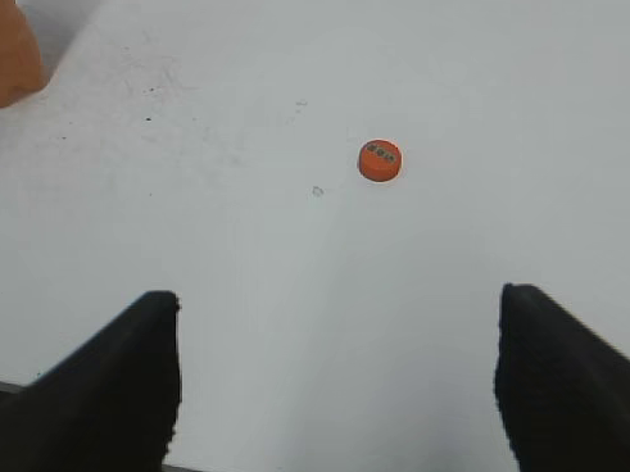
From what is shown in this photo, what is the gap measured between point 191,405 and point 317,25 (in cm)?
32.6

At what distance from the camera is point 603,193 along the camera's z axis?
434 millimetres

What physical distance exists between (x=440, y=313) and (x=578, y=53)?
0.285 metres

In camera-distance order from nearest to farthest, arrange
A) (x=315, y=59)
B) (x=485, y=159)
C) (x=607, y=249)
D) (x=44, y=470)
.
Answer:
(x=44, y=470) → (x=607, y=249) → (x=485, y=159) → (x=315, y=59)

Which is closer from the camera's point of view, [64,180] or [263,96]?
[64,180]

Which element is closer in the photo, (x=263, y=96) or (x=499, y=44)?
(x=263, y=96)

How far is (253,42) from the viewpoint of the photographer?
1.645ft

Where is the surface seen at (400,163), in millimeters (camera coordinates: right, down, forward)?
(60, -50, 432)

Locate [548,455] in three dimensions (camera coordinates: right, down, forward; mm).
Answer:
(36, 34, 97)

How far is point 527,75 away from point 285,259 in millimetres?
262

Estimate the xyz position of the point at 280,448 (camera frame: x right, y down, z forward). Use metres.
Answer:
(-0.017, 0.109, 0.332)

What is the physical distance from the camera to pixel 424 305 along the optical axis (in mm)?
380

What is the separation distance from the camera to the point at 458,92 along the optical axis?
0.483 m

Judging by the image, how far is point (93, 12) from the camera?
0.511m

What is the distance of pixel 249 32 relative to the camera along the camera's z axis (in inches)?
20.01

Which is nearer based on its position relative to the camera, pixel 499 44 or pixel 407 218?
pixel 407 218

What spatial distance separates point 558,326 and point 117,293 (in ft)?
1.040

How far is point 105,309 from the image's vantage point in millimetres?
369

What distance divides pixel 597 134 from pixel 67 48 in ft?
1.334

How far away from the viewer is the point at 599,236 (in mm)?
413

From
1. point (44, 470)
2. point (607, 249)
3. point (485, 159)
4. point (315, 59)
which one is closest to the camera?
point (44, 470)

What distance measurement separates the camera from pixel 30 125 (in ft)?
1.448

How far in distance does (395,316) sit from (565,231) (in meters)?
0.136
